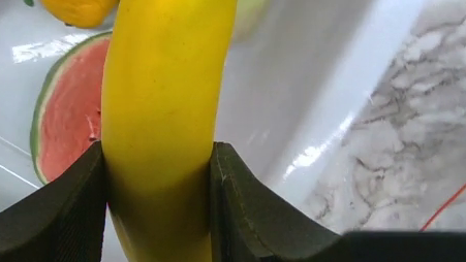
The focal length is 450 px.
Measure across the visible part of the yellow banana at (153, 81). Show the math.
True size ~ 3.1 cm
Opposite edges: (103, 78), (219, 87)
Size in pixels = sqrt((219 - 103)**2 + (87 - 78)**2) = 116 px
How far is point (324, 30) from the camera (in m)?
0.35
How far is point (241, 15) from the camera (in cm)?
25.4
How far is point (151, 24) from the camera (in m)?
0.11
